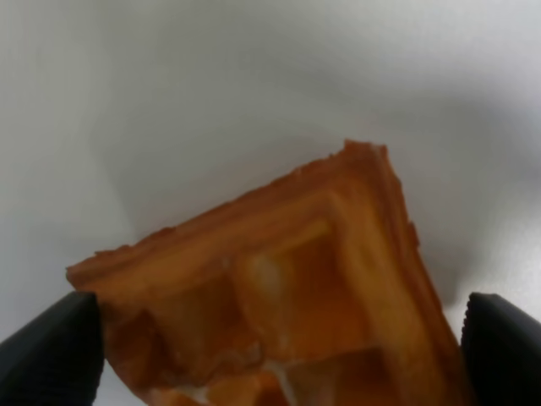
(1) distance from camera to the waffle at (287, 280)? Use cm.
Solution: roughly 10.1 centimeters
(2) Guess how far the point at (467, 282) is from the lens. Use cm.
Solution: roughly 12.1 centimeters
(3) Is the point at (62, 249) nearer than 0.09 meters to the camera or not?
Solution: no
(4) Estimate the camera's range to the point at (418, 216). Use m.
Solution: roughly 0.117 meters
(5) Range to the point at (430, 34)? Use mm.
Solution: roughly 105 millimeters
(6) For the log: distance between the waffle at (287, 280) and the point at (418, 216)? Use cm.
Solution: roughly 3.6 centimeters
